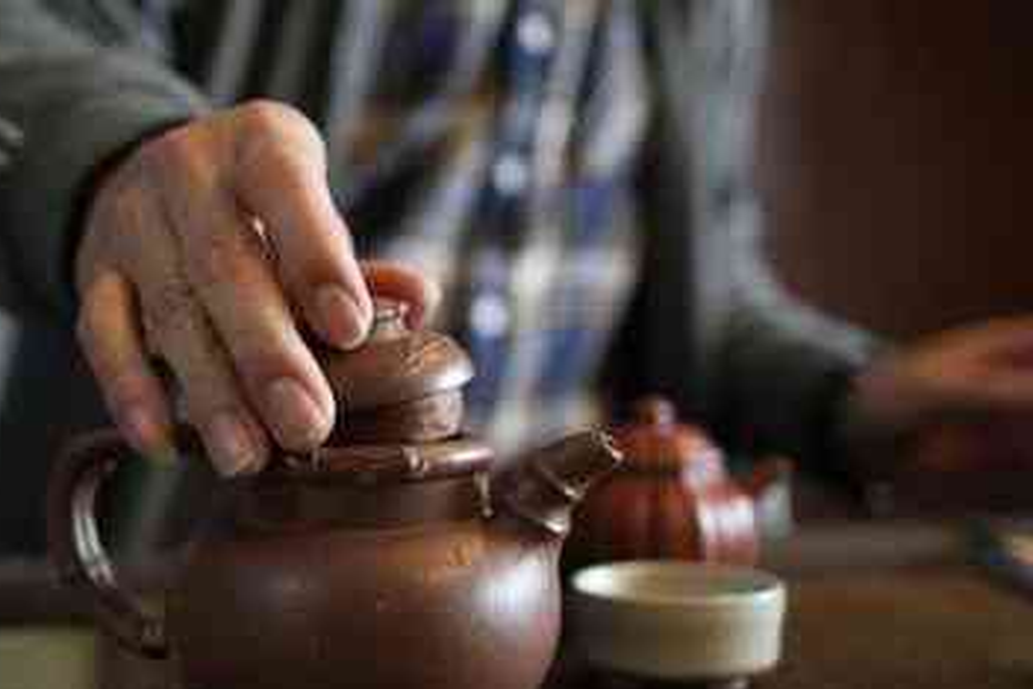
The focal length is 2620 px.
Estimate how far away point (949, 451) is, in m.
1.31
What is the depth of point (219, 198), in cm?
89.1
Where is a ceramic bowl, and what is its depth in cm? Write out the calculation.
Location: (675, 622)
Opposite edges: (566, 616), (781, 628)
Size in pixels = √((781 − 566)² + (628 − 616)²) = 215 px
Actual size ≈ 7.9 cm
Distance from the camera = focal length × actual size / size in pixels = 2620 × 7.9 / 215 = 96.3 cm
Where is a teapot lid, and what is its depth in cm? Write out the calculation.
Location: (395, 363)
Opposite edges: (328, 375), (466, 354)
Size in pixels = √((466 − 328)² + (375 − 354)²) = 140 px
Actual size ≈ 4.6 cm
Distance from the camera = focal length × actual size / size in pixels = 2620 × 4.6 / 140 = 86.1 cm
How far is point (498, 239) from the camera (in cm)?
146.0
